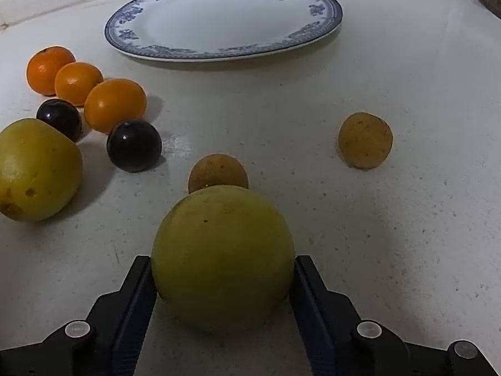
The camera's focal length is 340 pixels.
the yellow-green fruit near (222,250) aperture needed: 4.3 cm
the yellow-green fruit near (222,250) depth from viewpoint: 9.1 cm
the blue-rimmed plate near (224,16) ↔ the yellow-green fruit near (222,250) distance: 26.4 cm
